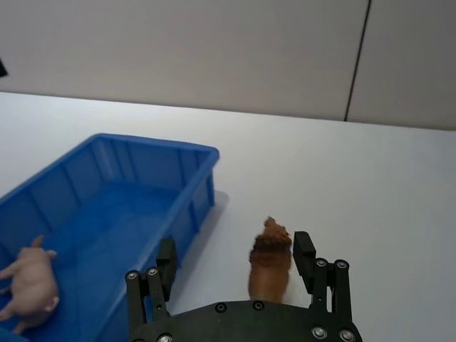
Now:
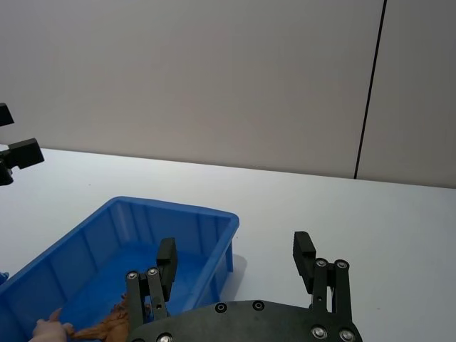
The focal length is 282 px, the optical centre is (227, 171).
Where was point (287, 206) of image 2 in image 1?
[273, 146]
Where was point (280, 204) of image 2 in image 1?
[266, 144]
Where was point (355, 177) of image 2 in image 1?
[345, 119]
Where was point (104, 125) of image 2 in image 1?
[87, 67]
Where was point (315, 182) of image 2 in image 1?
[304, 125]
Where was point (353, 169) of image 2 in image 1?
[344, 112]
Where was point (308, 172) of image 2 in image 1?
[298, 115]
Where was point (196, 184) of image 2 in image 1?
[183, 126]
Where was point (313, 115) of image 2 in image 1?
[305, 52]
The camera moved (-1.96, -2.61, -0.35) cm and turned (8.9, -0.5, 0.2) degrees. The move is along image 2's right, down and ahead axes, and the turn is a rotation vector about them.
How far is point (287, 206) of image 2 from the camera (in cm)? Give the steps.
Match in image 1: (273, 146)
Lens distortion: small
With the camera's turn undone = (273, 146) rotated by (-8.9, 0.5, -0.2) degrees = (275, 190)
Disparity in y = 190 − 206 = -16 px
Pixels from centre = 190 − 171 = 19 px
Depth = (focal length × move down − pixels from centre × move ahead) / disparity = (282 × (-2.61) − 19 × (-0.35)) / (-16) = (-736.02 − (-6.65)) / (-16) = -729.37 / (-16) = 45.6 cm
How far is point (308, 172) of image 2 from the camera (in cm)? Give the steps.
Match in image 1: (298, 115)
Lens distortion: small
With the camera's turn undone = (298, 115) rotated by (-8.9, 0.5, -0.2) degrees = (299, 159)
Disparity in y = 159 − 172 = -13 px
Pixels from centre = 159 − 171 = -12 px
Depth = (focal length × move down − pixels from centre × move ahead) / disparity = (282 × (-2.61) − (-12) × (-0.35)) / (-13) = (-736.02 − 4.2) / (-13) = -740.22 / (-13) = 56.9 cm
